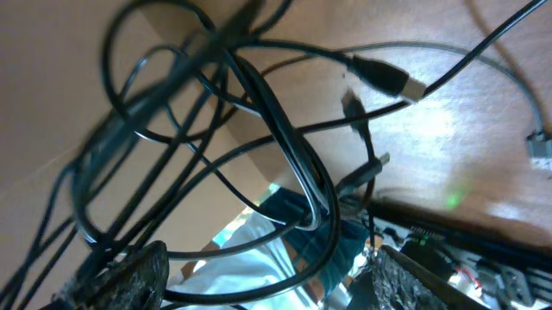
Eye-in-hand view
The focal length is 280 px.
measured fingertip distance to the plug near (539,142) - 230 mm
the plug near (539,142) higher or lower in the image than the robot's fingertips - higher
